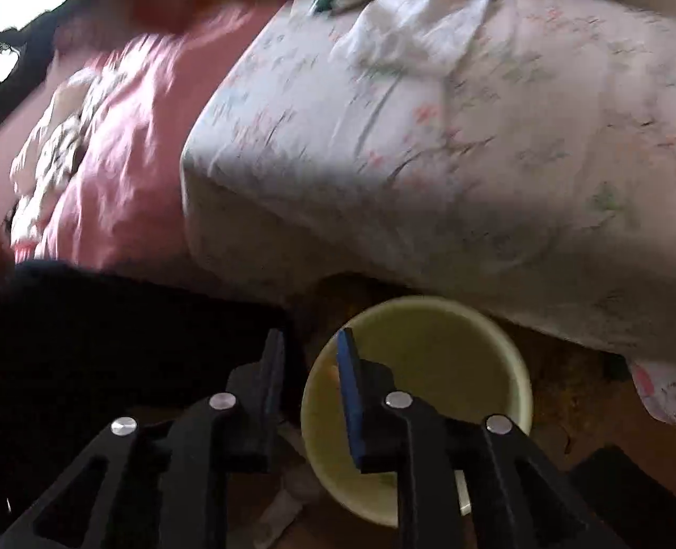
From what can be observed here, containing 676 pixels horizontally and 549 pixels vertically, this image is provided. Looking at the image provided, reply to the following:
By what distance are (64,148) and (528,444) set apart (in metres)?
0.711

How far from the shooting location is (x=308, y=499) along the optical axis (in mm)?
473

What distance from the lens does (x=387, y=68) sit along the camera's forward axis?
0.530 ft

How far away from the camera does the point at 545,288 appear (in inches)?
5.67

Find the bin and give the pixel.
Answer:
[443,355]

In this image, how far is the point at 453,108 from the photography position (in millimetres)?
131

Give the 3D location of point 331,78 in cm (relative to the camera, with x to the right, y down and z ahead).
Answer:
(-0.2, -12.5, 18.1)

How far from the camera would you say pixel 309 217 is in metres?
0.234

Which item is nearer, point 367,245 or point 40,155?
point 367,245

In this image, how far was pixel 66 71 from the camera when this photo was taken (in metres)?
0.754

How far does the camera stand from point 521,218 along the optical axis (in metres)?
0.109

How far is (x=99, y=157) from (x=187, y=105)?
5.76 inches

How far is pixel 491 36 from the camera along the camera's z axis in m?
0.135

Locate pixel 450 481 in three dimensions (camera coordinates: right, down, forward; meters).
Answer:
(0.022, 0.040, 0.051)

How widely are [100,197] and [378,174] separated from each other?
0.333m

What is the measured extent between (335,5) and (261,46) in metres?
0.088

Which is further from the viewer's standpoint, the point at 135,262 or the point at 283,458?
the point at 283,458

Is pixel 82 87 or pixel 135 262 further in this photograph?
pixel 82 87
